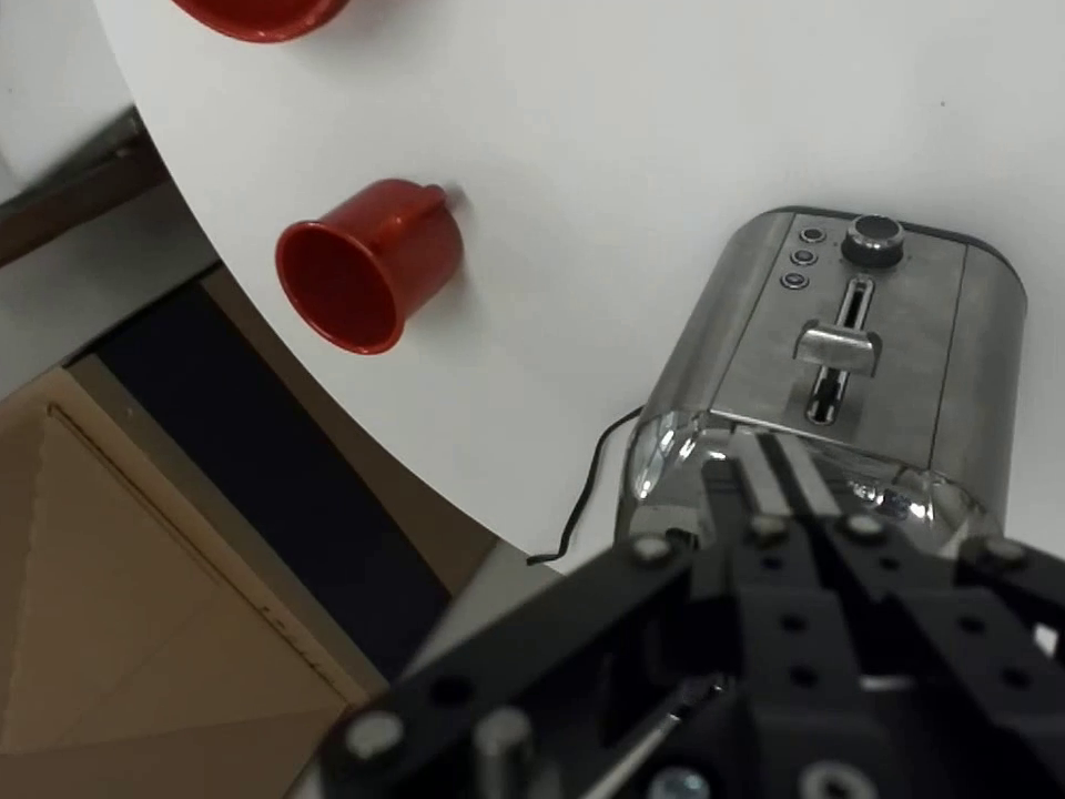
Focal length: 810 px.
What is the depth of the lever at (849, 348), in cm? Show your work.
Physical span: about 3.0 cm
Opposite edges: (798, 338), (878, 355)
Span in the image = sqrt((878 - 798)^2 + (355 - 338)^2) = 82 px
Distance from the camera = focal length * physical span / span in the image = 810 * 3.0 / 82 = 29.6 cm
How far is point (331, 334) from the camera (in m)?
0.535
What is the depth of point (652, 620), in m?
0.112
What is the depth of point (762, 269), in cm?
38.2
